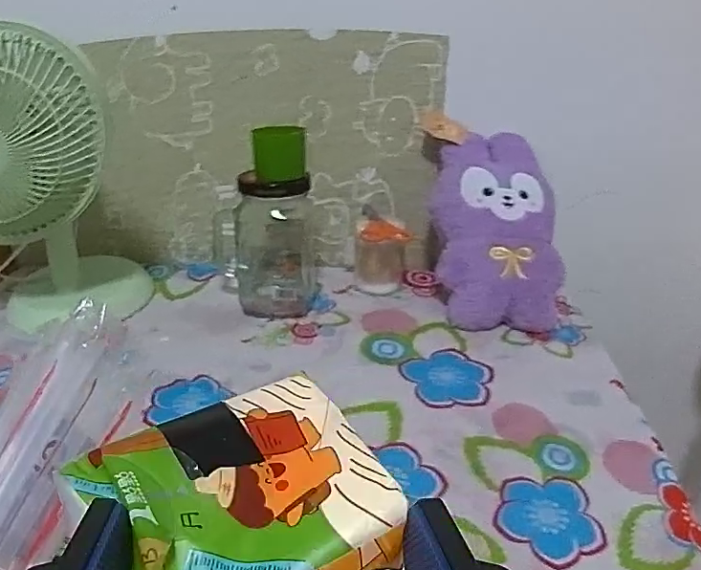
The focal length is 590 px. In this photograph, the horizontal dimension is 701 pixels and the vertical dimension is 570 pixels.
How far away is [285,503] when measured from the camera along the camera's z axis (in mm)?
116

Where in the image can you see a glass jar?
(272,256)

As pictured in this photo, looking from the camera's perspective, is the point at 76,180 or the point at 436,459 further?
the point at 76,180

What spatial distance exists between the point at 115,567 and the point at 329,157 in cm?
60.9

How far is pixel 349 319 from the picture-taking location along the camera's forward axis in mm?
590

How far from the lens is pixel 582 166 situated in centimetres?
66.8

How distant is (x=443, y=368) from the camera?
0.518 meters

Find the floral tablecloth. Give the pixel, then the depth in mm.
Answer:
(540, 432), 439 mm

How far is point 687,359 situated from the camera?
2.540ft

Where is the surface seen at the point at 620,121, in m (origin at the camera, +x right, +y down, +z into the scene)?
(0.328, -0.203, 0.643)

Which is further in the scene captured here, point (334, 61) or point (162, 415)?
point (334, 61)

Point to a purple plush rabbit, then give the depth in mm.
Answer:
(501, 233), 575 mm

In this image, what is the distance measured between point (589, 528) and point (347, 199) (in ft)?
1.508

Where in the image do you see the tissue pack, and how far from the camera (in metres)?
(243,500), 0.116 metres

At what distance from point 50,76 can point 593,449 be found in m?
0.527

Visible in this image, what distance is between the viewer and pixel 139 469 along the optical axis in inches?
4.69

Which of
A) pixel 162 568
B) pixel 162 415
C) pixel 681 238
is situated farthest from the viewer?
pixel 681 238

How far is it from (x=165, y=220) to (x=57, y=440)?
1.958ft

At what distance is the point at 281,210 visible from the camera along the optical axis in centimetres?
55.0

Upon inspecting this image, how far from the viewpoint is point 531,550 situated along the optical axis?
330mm

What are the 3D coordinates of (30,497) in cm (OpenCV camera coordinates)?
(-8.0, 5.2, 12.4)
